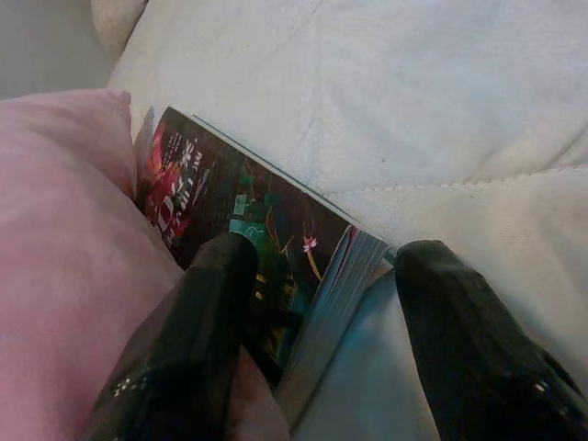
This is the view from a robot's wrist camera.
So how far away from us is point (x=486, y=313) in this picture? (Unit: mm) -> about 67 millimetres
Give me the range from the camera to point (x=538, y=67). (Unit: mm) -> about 95 millimetres
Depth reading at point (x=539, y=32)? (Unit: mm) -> about 97 millimetres
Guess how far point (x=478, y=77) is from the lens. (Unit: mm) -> about 106 millimetres
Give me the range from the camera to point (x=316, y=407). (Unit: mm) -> about 109 millimetres
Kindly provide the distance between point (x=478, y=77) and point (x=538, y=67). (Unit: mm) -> about 15 millimetres
